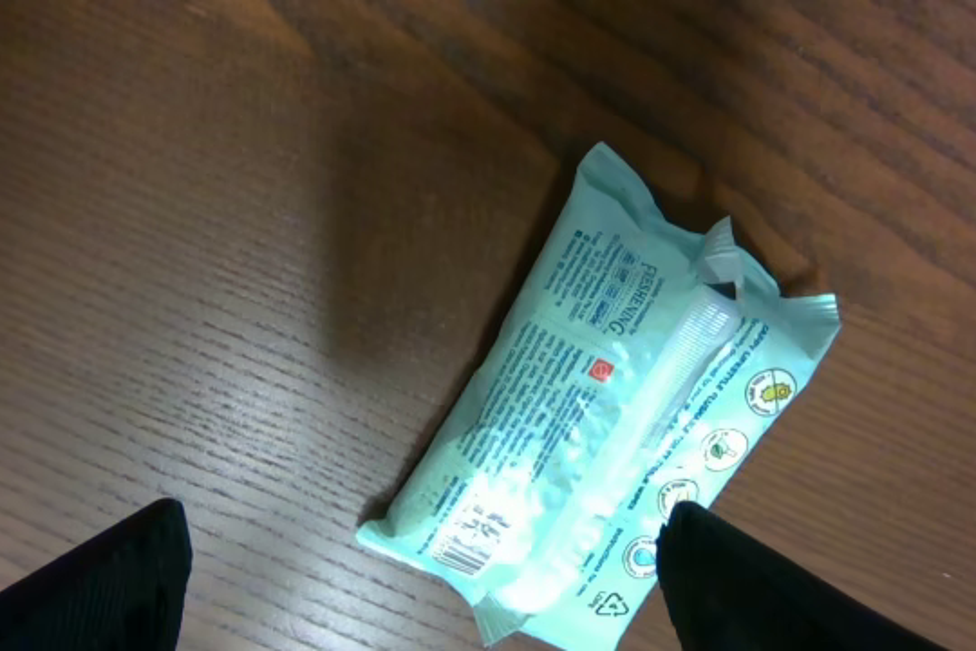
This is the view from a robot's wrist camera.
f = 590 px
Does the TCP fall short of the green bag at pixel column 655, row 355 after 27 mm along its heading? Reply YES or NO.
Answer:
YES.
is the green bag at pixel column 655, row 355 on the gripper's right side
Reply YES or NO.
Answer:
YES.
